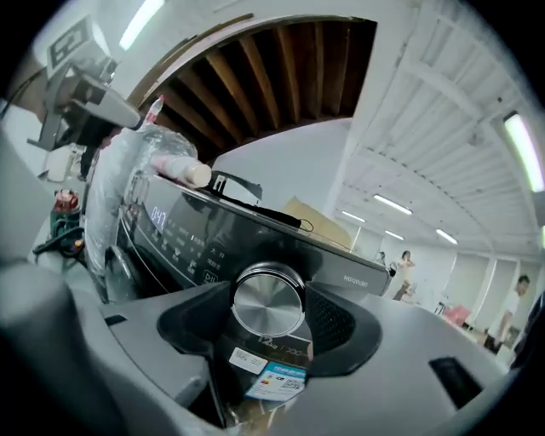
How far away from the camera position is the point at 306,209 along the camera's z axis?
1007 mm

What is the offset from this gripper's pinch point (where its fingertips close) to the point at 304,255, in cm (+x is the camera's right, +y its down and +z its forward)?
(3.3, -2.4, -0.9)

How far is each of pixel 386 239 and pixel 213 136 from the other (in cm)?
712.5

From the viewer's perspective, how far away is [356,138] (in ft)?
4.871

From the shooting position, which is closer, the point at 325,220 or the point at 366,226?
the point at 325,220

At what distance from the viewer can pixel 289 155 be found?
60.99 inches

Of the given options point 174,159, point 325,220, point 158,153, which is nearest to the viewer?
point 174,159

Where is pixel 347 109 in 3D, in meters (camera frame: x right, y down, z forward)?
(1.004, -1.440, 1.251)

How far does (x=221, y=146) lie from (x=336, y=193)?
193.4 centimetres

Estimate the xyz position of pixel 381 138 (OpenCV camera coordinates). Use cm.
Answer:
(168.8, -122.7, 142.5)

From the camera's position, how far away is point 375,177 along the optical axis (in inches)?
94.02

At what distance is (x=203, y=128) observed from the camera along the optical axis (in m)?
1.233

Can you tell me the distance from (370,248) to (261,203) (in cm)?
596.4

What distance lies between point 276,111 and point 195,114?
918 millimetres

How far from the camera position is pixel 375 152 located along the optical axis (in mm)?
1755

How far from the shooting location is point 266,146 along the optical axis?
1601 millimetres

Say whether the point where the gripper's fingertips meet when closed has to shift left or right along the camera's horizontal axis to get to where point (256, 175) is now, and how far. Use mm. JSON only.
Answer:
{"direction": "left", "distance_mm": 183}

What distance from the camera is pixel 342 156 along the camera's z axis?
4.695 ft

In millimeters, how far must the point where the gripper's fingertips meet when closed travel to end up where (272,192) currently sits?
1544

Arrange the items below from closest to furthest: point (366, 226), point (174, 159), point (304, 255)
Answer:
1. point (304, 255)
2. point (174, 159)
3. point (366, 226)

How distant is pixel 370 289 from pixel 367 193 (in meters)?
4.297

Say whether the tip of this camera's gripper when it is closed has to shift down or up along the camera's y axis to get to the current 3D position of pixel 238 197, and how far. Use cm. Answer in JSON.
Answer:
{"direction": "up", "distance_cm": 23.9}

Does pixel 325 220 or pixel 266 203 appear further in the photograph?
pixel 266 203

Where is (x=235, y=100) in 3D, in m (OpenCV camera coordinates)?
(-0.348, -1.148, 0.976)

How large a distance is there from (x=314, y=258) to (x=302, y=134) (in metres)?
1.839

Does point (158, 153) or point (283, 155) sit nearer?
point (158, 153)

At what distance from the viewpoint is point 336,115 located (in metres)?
1.290
